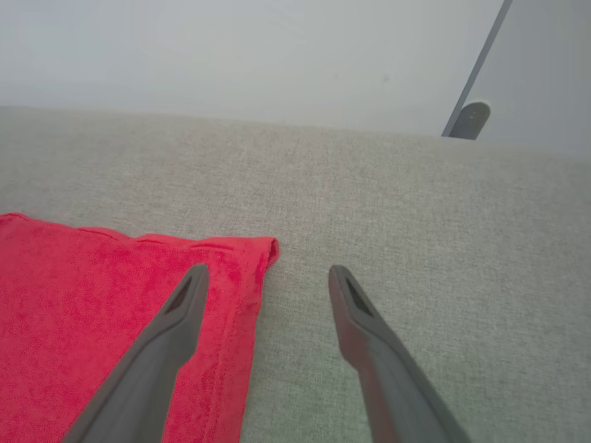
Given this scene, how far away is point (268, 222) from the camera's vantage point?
0.213 m

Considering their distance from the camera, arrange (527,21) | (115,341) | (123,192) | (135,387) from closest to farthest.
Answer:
1. (135,387)
2. (115,341)
3. (123,192)
4. (527,21)

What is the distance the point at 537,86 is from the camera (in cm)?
45.0

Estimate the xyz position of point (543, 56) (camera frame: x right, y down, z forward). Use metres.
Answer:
(0.324, -0.216, 0.415)

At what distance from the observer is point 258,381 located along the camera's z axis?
6.10 inches

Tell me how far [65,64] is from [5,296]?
43.8cm

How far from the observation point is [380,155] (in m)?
0.268

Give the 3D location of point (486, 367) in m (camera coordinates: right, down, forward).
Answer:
(0.099, 0.077, 0.167)

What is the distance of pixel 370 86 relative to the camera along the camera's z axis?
0.424 metres

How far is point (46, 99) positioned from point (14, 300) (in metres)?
0.500

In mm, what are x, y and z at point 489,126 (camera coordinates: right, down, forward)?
(306, -150, 507)

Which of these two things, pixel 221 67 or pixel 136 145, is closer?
pixel 136 145

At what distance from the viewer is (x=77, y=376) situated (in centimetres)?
14.8

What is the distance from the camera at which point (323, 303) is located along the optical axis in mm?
181

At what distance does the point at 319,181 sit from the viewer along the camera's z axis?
242mm

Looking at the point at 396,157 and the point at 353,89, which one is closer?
the point at 396,157

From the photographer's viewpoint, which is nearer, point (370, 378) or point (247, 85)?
point (370, 378)

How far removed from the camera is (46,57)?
16.93 inches

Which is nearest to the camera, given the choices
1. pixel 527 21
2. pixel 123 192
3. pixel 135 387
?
pixel 135 387

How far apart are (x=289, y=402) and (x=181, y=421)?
0.053m

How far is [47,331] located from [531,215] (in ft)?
1.078

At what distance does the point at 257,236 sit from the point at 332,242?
50 millimetres

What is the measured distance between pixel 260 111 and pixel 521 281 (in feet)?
1.309
